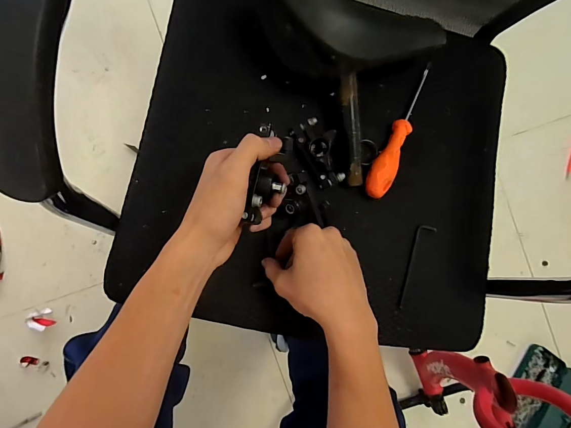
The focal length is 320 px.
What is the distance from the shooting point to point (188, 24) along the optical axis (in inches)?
14.68

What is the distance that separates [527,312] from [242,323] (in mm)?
962

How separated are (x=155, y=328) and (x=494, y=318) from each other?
3.358 ft

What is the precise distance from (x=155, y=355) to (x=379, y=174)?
29.7cm

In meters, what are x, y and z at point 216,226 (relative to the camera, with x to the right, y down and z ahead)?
(-0.053, 0.010, 0.245)

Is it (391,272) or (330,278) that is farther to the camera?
(391,272)

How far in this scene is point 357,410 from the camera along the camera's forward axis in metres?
0.267

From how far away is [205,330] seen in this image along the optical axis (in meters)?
0.813

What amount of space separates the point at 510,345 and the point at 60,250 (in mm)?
1236

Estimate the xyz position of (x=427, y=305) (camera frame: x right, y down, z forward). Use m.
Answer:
(0.178, 0.115, 0.401)

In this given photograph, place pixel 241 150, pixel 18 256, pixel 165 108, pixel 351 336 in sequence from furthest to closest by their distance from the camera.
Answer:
pixel 18 256 > pixel 165 108 > pixel 351 336 > pixel 241 150

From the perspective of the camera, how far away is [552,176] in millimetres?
948

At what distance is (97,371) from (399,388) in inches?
34.76

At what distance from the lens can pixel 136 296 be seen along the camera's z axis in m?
0.247

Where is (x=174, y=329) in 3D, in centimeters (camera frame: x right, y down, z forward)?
(-9.0, 9.4, 25.8)

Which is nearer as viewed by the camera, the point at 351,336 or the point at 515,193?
the point at 351,336

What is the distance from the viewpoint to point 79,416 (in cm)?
22.7

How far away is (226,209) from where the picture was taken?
0.243 metres

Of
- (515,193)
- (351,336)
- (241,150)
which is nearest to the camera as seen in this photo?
(241,150)

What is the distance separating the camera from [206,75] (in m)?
0.371

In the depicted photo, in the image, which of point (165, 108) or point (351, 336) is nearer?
point (351, 336)

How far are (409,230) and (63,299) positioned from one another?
783mm

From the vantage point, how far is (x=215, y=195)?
24.0 centimetres
